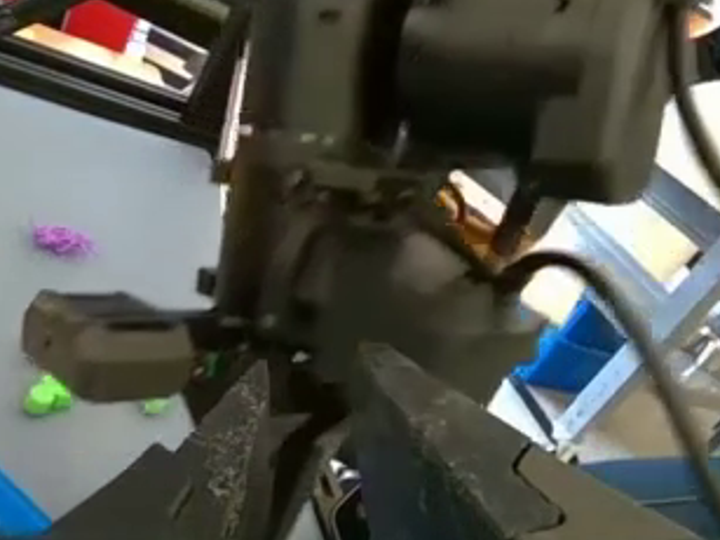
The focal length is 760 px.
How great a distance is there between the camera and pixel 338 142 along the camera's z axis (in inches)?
8.91

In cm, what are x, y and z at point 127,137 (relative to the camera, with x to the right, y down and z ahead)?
(-19.8, -11.3, 62.0)

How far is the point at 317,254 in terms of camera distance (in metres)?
0.226

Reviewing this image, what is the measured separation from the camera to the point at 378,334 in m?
0.221

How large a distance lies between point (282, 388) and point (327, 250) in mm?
47

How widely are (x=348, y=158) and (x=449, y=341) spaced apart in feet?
0.198

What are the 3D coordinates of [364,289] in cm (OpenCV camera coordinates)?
(0.0, 0.6, 22.4)

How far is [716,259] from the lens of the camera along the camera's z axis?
6.646 feet

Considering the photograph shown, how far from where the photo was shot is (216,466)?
67 mm

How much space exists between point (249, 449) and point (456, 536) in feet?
0.063

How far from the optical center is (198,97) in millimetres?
661

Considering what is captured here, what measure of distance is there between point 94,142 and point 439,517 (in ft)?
1.871

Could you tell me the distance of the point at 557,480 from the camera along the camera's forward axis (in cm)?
6.9

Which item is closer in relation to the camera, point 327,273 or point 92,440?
point 327,273

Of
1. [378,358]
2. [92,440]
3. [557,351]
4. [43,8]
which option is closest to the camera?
[378,358]

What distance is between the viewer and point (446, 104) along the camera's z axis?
0.214 meters

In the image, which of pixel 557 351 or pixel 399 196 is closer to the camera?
pixel 399 196

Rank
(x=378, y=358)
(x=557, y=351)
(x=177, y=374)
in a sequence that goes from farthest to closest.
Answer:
(x=557, y=351) > (x=177, y=374) > (x=378, y=358)

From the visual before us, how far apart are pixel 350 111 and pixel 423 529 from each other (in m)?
0.166

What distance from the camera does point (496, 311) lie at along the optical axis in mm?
228

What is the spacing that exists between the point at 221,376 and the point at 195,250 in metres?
0.316

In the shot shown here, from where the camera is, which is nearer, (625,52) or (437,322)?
(625,52)

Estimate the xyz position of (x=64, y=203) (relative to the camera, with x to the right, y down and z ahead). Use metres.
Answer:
(-0.202, -0.045, 0.493)
